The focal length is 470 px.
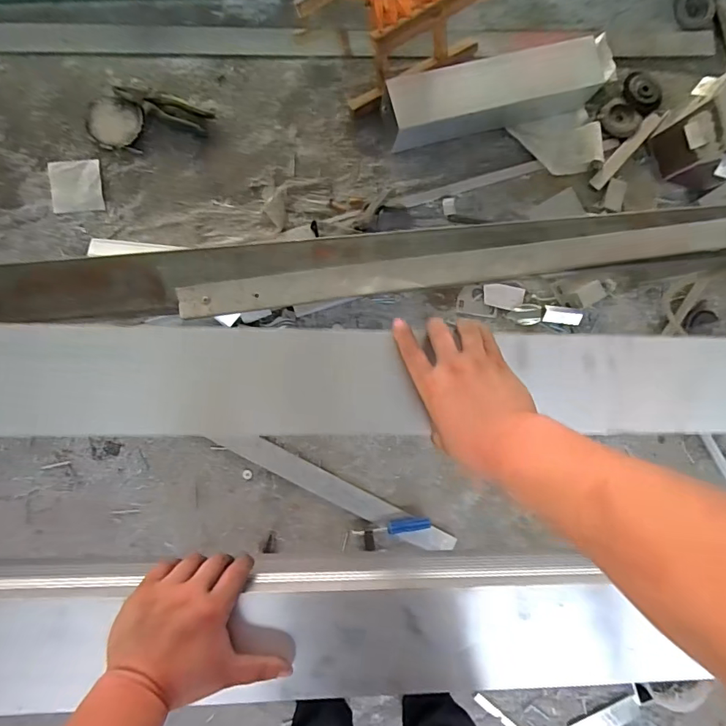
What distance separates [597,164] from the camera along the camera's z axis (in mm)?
1051

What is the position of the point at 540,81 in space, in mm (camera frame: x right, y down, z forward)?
(374, -594, 991)

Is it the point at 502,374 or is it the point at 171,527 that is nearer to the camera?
the point at 502,374

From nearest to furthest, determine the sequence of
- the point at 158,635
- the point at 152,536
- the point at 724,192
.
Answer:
the point at 158,635 → the point at 152,536 → the point at 724,192

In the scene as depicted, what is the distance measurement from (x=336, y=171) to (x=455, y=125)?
271mm

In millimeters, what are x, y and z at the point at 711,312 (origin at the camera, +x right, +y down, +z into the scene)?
(792, -115, 1070)

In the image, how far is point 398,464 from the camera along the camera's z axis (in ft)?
3.20

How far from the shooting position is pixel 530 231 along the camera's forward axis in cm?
67.6

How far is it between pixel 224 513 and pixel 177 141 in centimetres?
77.4

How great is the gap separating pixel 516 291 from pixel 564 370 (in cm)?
60.3

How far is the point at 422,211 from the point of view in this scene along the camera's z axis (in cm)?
101.3

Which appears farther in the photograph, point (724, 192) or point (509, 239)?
point (724, 192)

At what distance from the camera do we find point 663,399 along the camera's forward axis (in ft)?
1.57

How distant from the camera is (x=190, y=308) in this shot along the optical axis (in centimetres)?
60.6

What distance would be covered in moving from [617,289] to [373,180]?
2.017 ft

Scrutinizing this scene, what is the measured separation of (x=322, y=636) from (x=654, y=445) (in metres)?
0.92

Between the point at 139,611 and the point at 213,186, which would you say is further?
the point at 213,186

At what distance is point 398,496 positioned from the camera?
986 mm

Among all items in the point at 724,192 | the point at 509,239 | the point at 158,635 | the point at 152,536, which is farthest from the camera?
the point at 724,192

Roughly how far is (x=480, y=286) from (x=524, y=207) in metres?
0.21

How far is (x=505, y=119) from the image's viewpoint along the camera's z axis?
1.02 m

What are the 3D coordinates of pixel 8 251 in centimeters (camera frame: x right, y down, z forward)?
(-75.2, -23.7, 99.8)

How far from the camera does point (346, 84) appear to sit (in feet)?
3.34
